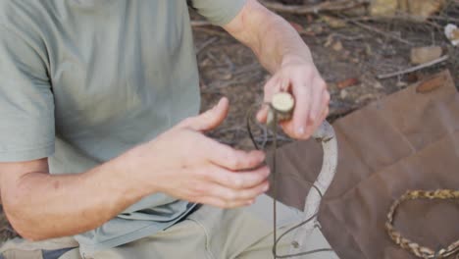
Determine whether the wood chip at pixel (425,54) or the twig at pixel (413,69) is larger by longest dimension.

the twig

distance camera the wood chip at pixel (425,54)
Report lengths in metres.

1.61 metres

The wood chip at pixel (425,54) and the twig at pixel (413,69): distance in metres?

0.04 metres

